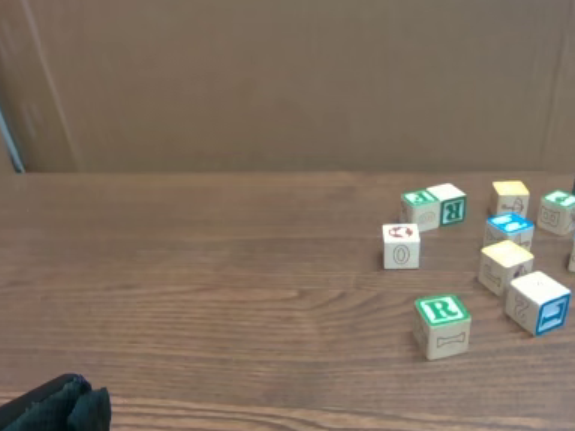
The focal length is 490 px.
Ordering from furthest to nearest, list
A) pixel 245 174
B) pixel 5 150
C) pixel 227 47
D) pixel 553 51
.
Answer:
pixel 5 150, pixel 245 174, pixel 227 47, pixel 553 51

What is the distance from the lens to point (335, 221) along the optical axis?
509mm

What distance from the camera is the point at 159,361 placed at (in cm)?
35.4

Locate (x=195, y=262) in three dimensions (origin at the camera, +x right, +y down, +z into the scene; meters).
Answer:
(-0.085, 0.044, 0.468)

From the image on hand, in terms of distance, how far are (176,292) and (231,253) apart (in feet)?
0.229

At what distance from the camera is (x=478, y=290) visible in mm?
381

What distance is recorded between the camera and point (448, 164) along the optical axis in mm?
597

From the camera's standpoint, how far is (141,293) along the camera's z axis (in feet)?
1.416

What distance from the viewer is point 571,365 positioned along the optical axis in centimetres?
30.3

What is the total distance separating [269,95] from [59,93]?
11.55 inches

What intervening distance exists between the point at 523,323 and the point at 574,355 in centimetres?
3.9

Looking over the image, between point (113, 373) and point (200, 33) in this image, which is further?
point (200, 33)

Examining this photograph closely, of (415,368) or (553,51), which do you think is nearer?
(415,368)

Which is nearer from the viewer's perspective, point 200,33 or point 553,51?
point 553,51

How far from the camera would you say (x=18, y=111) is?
714mm

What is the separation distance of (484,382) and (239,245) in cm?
26.4

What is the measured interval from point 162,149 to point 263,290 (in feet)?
1.143

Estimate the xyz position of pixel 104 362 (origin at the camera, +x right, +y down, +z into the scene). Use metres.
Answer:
(-0.131, 0.106, 0.359)

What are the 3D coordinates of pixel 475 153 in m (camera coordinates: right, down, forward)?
(0.230, -0.076, 0.582)

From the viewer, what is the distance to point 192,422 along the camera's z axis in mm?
301

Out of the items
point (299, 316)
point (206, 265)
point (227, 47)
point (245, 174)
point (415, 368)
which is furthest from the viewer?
point (245, 174)

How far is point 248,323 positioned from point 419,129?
338 millimetres

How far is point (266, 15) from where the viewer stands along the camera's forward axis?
56.9 centimetres
